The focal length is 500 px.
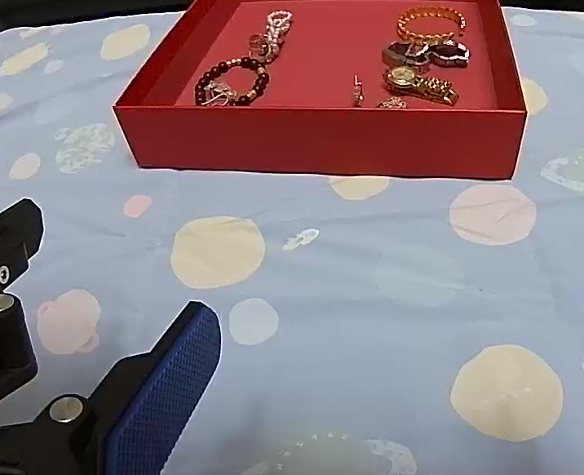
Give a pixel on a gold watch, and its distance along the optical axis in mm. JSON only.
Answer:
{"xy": [422, 84], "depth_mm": 319}

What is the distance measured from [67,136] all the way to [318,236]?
22.7cm

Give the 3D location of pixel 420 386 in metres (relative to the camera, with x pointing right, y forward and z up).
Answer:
(0.052, 0.204, -0.065)

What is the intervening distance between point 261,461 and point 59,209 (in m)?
0.211

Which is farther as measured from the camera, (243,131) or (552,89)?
(552,89)

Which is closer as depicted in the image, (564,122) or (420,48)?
(564,122)

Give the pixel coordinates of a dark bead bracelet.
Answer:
(234,82)

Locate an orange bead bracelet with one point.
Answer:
(430, 21)

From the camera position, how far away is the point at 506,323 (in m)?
0.213

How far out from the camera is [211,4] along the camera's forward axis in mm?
396

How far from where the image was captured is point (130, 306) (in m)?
0.256

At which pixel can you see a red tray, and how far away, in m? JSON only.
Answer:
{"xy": [324, 152], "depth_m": 0.278}

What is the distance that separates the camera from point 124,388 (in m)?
0.089

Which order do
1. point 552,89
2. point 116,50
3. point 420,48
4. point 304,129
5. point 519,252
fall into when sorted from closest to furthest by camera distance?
1. point 519,252
2. point 304,129
3. point 552,89
4. point 420,48
5. point 116,50

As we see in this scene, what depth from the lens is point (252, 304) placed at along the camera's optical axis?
24.6cm

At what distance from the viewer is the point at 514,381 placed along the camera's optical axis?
0.195 m

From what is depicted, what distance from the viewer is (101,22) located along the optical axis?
19.22 inches

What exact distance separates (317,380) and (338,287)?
0.049 metres

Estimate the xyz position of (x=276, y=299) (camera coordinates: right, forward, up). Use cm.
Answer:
(-0.8, 24.5, -3.0)

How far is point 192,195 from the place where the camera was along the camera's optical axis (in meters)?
0.300

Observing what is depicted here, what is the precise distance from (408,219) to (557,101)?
151 mm
